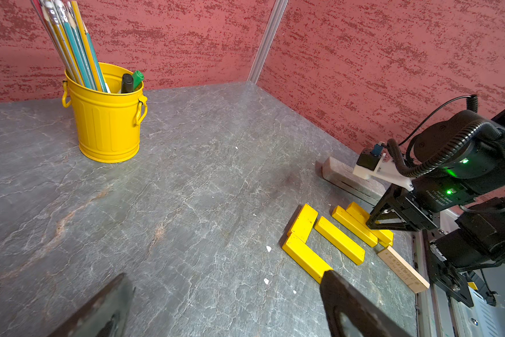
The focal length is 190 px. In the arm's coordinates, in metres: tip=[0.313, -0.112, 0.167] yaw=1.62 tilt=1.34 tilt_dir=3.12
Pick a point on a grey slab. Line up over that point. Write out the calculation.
Grey slab: pixel (176, 217)
Where the gripper would land: below the picture
Gap right in the picture ≈ -0.032 m
Gap up in the picture ≈ 0.142 m
Picture right, in the arm's axes = (cos(yaw), sin(yaw)) = (cos(1.62), sin(1.62)) = (-0.049, 0.999)
Picture up, in the arm's axes = (-sin(yaw), cos(yaw)) = (-0.999, -0.049)
Move = gap right × picture right + gap up × picture up = -0.032 × (-0.049, 0.999) + 0.142 × (-0.999, -0.049) = (-0.140, -0.039) m
New position = tip + move = (0.313, -0.112) + (-0.140, -0.039) = (0.173, -0.151) m
Length of the move = √((-0.140)² + (-0.039)²) = 0.145 m
Lined up already (within 0.02 m)? 0.145 ≥ 0.02, so no
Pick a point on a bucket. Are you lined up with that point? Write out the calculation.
Bucket: pixel (109, 116)
Where the gripper would land: below the picture
Gap right in the picture ≈ -0.152 m
Gap up in the picture ≈ 0.213 m
Picture right, in the arm's axes = (cos(yaw), sin(yaw)) = (cos(1.62), sin(1.62)) = (-0.049, 0.999)
Picture up, in the arm's axes = (-sin(yaw), cos(yaw)) = (-0.999, -0.049)
Move = gap right × picture right + gap up × picture up = -0.152 × (-0.049, 0.999) + 0.213 × (-0.999, -0.049) = (-0.205, -0.162) m
New position = tip + move = (0.313, -0.112) + (-0.205, -0.162) = (0.108, -0.274) m
Length of the move = √((-0.205)² + (-0.162)²) = 0.261 m
Lined up (within 0.02 m)? 0.261 ≥ 0.02, so no
